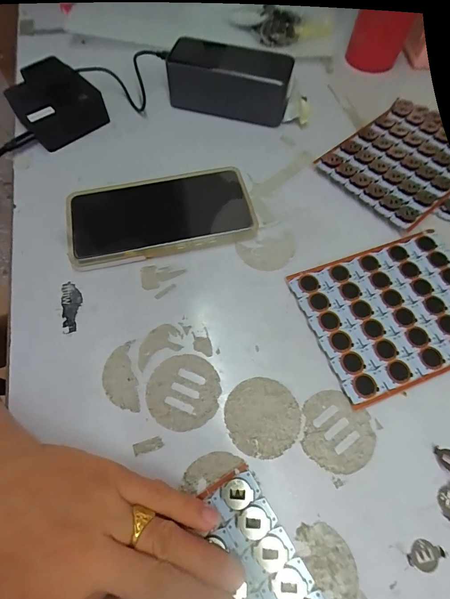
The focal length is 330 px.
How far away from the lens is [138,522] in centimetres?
18.0

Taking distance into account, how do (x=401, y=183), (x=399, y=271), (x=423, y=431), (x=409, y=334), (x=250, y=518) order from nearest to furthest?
(x=250, y=518), (x=423, y=431), (x=409, y=334), (x=399, y=271), (x=401, y=183)

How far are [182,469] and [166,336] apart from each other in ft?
0.315

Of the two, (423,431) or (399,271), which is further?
(399,271)

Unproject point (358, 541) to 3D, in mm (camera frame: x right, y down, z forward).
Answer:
(84, 153, 205)

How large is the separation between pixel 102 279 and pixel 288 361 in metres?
0.169

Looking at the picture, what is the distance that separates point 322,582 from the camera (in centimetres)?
19.5

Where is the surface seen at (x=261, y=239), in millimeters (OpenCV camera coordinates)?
(34, -56, 302)

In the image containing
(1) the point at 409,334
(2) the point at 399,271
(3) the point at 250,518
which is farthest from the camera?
(2) the point at 399,271

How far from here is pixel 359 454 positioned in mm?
227

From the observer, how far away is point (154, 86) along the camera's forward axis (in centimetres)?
40.3

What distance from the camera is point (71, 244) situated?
29.0 centimetres

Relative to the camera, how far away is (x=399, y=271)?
0.288 m

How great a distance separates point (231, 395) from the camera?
0.241m

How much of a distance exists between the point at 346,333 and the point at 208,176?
0.656 feet

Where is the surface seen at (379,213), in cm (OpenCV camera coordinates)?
(15.0, -8.3, 31.6)

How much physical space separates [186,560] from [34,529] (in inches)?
3.20

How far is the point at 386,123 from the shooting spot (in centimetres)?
36.9

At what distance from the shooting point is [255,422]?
234mm

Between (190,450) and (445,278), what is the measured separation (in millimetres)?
257

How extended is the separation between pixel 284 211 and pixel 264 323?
0.122 m

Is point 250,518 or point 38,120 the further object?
point 38,120
